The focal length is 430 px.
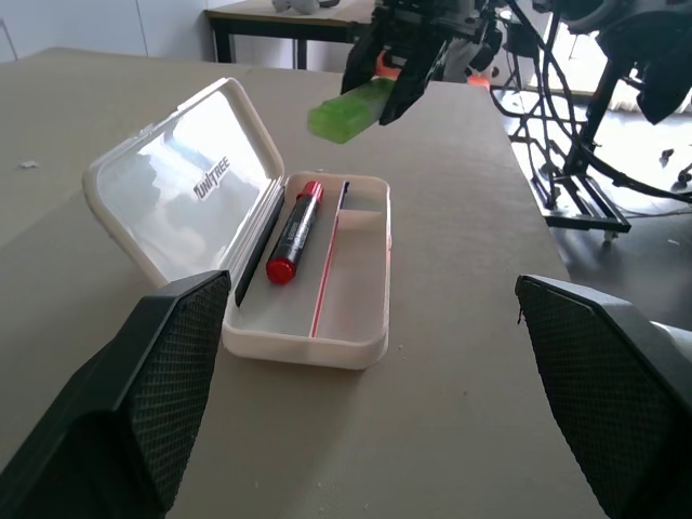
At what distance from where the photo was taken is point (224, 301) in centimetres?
10.0

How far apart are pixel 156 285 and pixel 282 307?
0.075 meters

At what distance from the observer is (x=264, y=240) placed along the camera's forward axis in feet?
0.951

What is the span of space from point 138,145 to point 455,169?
29.8cm

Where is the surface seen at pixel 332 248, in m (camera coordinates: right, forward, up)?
(-0.009, 0.297, 0.009)

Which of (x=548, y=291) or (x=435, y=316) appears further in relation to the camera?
(x=435, y=316)

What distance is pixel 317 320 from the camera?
23.9 centimetres

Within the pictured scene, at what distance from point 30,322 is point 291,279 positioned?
0.460ft

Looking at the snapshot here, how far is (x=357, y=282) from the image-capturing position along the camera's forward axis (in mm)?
268

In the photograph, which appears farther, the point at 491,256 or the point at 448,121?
the point at 448,121

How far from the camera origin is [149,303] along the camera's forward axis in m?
0.075

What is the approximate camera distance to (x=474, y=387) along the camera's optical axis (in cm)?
20.3

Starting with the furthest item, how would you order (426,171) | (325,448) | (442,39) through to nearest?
(426,171) > (442,39) > (325,448)

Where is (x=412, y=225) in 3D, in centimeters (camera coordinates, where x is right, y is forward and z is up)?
(5.0, 32.3, 2.7)

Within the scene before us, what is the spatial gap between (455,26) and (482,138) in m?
0.233

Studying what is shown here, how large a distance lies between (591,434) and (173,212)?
0.665ft

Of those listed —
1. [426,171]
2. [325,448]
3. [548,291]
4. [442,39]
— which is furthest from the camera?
[426,171]

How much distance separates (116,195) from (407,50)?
22.8 cm

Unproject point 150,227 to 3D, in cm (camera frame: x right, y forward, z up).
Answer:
(-9.1, 19.9, 1.6)

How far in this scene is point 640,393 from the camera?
62mm

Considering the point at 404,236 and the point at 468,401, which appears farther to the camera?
the point at 404,236

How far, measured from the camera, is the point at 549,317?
0.088 meters

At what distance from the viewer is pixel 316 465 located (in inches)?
6.75
